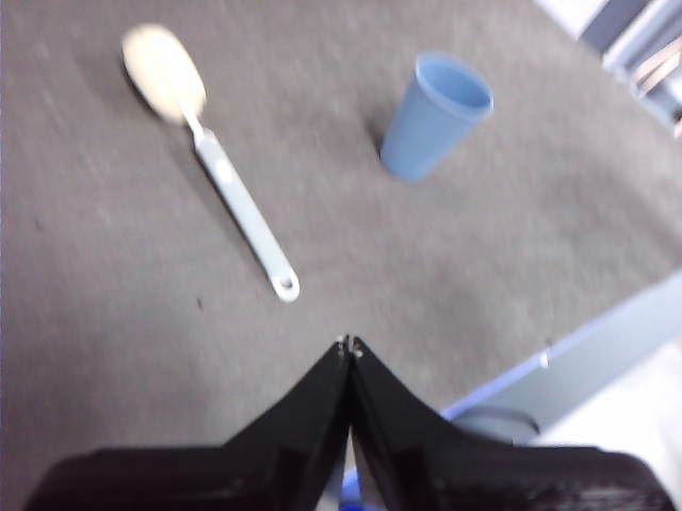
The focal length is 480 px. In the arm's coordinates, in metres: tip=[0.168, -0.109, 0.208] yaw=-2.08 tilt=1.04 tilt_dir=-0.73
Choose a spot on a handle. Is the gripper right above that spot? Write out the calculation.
Handle: pixel (282, 277)
Spot straight below the gripper: (231, 495)
Gap right in the picture ≈ 0.016 m
Gap up in the picture ≈ 0.152 m
Picture right, in the arm's axes = (cos(yaw), sin(yaw)) = (cos(-2.08), sin(-2.08)) = (-0.487, -0.873)
Picture up, in the arm's axes = (-sin(yaw), cos(yaw)) = (0.873, -0.487)
Move = gap right × picture right + gap up × picture up = 0.016 × (-0.487, -0.873) + 0.152 × (0.873, -0.487) = (0.125, -0.088) m
Goal = tip + move = (0.168, -0.109) + (0.125, -0.088) = (0.293, -0.197) m
Length of the move = √(0.125² + (-0.088)²) = 0.153 m
Lined up (within 0.02 m)? 0.153 ≥ 0.02, so no
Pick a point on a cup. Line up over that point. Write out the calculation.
Cup: pixel (439, 128)
Spot straight below the gripper: (231, 495)
Gap right in the picture ≈ 0.135 m
Gap up in the picture ≈ 0.303 m
Picture right, in the arm's axes = (cos(yaw), sin(yaw)) = (cos(-2.08), sin(-2.08)) = (-0.487, -0.873)
Picture up, in the arm's axes = (-sin(yaw), cos(yaw)) = (0.873, -0.487)
Move = gap right × picture right + gap up × picture up = 0.135 × (-0.487, -0.873) + 0.303 × (0.873, -0.487) = (0.199, -0.265) m
Goal = tip + move = (0.168, -0.109) + (0.199, -0.265) = (0.367, -0.374) m
Length of the move = √(0.199² + (-0.265)²) = 0.331 m
Lined up to begin with (within 0.02 m)? 0.331 ≥ 0.02, so no
